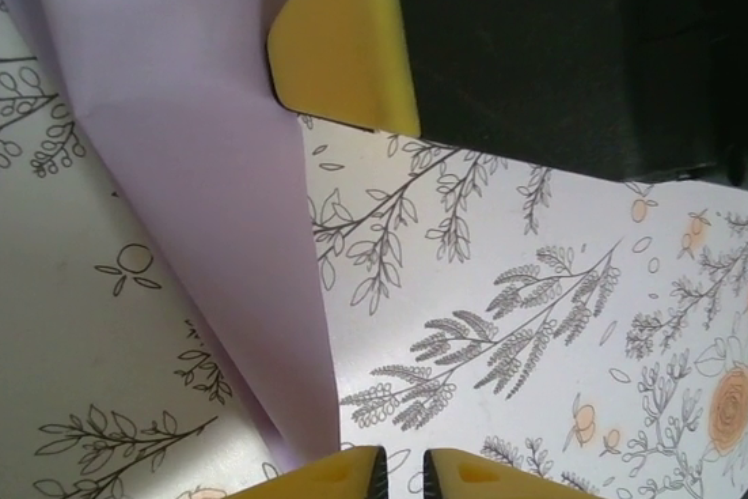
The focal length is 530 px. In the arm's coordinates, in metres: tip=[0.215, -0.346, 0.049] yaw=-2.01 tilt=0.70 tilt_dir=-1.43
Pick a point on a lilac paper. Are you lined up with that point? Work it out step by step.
Lilac paper: pixel (156, 31)
Where the gripper would land if it went straight down: (322, 416)
Gap right in the image ~ -0.032 m
Gap up in the image ~ 0.079 m
Image right, in the arm's axes = (cos(yaw), sin(yaw)) = (cos(-2.01), sin(-2.01)) = (-0.425, -0.905)
Image up, in the arm's axes = (-sin(yaw), cos(yaw)) = (0.905, -0.425)
Move = gap right * image right + gap up * image up = -0.032 * (-0.425, -0.905) + 0.079 * (0.905, -0.425) = (0.085, -0.005) m
Goal = tip + move = (0.215, -0.346) + (0.085, -0.005) = (0.300, -0.351) m
Length of the move = sqrt(0.085**2 + (-0.005)**2) = 0.085 m
Lined up (within 0.02 m)? 0.085 >= 0.02, so no
